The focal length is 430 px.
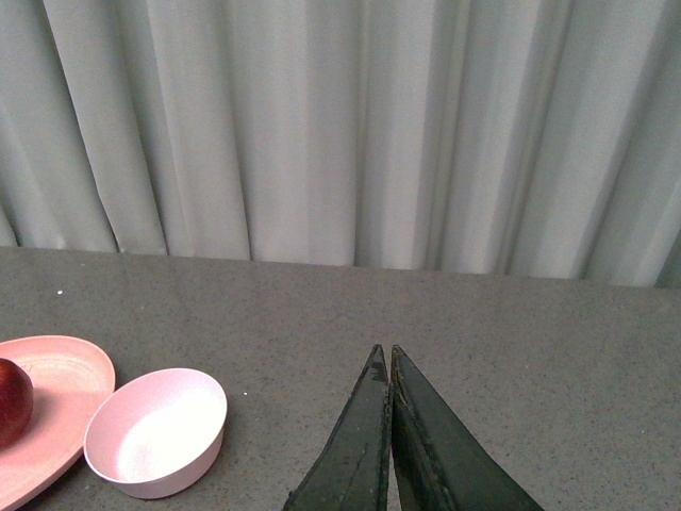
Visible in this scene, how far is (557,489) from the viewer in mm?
377

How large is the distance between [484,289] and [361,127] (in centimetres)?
30.8

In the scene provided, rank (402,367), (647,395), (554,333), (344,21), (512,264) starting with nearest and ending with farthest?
1. (402,367)
2. (647,395)
3. (344,21)
4. (554,333)
5. (512,264)

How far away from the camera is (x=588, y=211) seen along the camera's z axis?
64.8 centimetres

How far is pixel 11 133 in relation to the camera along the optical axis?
623 millimetres

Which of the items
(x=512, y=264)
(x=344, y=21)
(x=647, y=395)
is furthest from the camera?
(x=512, y=264)

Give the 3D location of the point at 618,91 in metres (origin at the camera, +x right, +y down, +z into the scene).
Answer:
(0.370, -0.226, 0.558)

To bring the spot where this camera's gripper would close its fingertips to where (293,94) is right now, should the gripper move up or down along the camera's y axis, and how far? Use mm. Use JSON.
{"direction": "up", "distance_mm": 247}

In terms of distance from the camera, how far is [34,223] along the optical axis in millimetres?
722

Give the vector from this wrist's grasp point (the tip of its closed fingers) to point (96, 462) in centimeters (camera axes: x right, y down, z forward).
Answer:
(-21.2, 14.6, 24.9)

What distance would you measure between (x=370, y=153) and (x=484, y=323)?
0.969 ft

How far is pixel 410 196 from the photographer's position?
649mm

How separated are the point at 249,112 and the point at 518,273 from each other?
1.708ft

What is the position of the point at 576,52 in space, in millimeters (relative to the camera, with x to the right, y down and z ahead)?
(317, -280, 565)

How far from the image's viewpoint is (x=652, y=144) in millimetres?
605

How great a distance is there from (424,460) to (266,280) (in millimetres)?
609

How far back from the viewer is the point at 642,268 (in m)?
0.68

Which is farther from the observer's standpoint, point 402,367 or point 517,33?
point 517,33

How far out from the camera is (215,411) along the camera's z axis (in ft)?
1.36

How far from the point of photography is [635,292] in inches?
25.53

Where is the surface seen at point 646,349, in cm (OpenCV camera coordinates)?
(39.4, 11.5, 54.1)

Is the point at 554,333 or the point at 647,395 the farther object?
the point at 554,333

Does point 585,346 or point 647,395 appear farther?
point 585,346

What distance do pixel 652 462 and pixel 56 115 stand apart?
83.5 cm

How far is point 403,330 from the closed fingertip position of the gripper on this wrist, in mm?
477

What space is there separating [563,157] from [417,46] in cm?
27.6

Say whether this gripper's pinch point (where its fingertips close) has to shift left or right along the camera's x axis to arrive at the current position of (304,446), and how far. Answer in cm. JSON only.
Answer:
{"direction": "left", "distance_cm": 4.3}
